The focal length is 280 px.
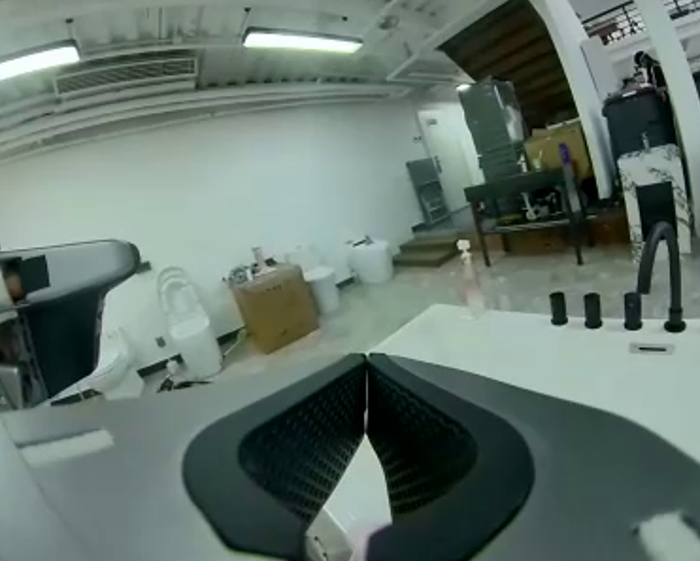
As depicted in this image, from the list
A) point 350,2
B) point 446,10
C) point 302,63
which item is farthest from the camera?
point 302,63

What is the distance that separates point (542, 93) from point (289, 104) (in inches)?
140.75

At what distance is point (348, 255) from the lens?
12.446 ft

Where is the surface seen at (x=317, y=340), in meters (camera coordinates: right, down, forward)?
(-0.277, 0.526, 2.507)

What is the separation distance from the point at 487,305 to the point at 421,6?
10.051ft

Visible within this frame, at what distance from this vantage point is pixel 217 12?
153.1 centimetres

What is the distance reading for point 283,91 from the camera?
2687 millimetres

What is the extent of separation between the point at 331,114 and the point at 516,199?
268.5cm

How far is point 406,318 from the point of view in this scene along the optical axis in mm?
2399

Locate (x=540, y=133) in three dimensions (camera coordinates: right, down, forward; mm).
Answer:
(2077, -1508, 2400)

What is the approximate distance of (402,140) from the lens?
13.810 ft

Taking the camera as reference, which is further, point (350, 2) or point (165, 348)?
point (165, 348)

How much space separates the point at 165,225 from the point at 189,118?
118.1 centimetres

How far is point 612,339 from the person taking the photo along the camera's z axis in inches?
21.46

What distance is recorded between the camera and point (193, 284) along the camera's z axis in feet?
8.738

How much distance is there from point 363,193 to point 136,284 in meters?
2.978

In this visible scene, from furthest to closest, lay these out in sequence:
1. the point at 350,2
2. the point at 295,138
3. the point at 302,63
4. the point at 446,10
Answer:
the point at 295,138, the point at 302,63, the point at 446,10, the point at 350,2

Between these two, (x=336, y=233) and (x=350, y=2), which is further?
(x=336, y=233)

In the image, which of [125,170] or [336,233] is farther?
[336,233]

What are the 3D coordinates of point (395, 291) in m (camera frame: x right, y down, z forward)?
(0.483, 0.128, 3.064)

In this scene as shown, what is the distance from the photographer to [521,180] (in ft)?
6.999

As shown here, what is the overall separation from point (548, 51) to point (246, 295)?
4380mm

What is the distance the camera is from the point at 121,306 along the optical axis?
8.189 ft
